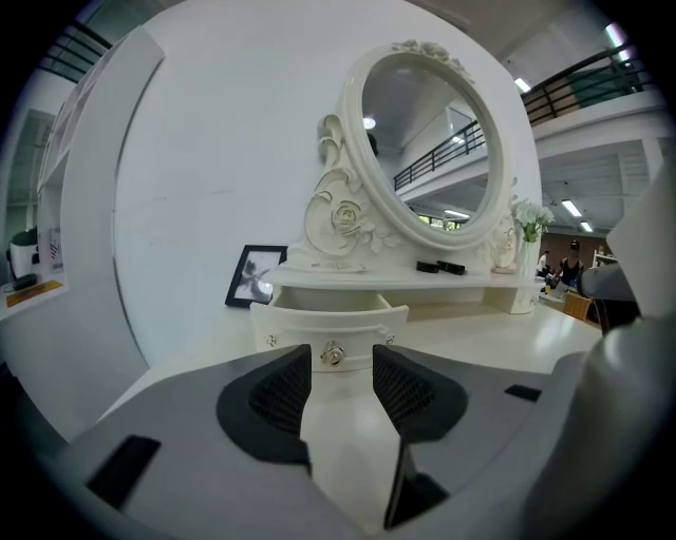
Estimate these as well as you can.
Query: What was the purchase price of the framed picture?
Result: The price of the framed picture cannot be determined from the photo.
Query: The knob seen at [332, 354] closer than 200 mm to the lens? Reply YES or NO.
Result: YES
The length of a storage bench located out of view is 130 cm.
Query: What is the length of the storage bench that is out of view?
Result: 130 cm
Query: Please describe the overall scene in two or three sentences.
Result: A gripper with two dark, textured fingers faces an ornate white piece of furniture with carved floral decoration, set against a white wall. Various items are arranged on and around the furniture, and white shelving stands to the left. The background on the right shows a spacious interior with an upper level, ceiling lights and people in the distance.
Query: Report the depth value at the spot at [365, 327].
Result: 154 mm
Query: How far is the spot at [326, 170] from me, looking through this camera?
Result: 292 mm
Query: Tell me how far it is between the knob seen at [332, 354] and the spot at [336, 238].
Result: 229 mm
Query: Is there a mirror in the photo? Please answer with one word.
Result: Yes
